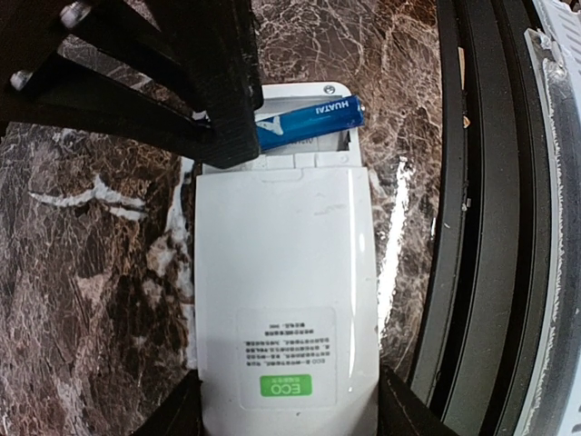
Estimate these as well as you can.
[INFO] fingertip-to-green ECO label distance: 1.4 cm
